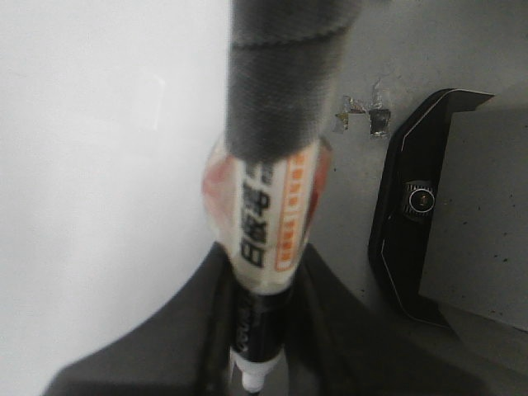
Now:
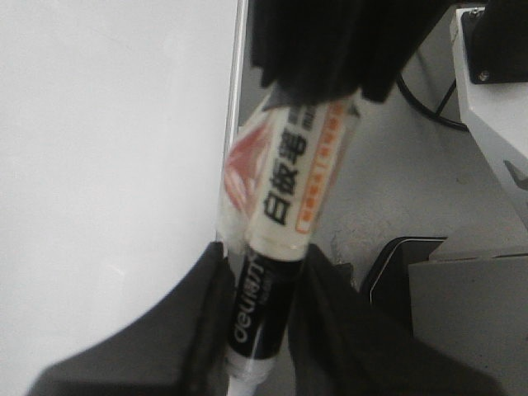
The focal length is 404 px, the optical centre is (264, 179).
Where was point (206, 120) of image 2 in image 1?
out of view
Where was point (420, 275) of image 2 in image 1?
[465, 121]
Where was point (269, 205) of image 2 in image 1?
moved
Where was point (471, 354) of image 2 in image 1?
[504, 193]
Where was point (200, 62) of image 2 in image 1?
out of view
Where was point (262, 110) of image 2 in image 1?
moved
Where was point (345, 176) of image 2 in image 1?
[402, 16]
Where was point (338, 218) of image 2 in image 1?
[385, 61]
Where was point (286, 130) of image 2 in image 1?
moved
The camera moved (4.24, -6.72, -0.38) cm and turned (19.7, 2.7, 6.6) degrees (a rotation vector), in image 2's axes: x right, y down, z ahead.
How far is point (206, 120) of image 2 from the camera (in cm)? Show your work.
Same point in image 1: out of view, so can't triangulate
Depth by eye ≈ 44.2 cm
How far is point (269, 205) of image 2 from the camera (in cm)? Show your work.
Same point in image 1: it moved, so can't triangulate
Depth by eye ≈ 9.9 cm
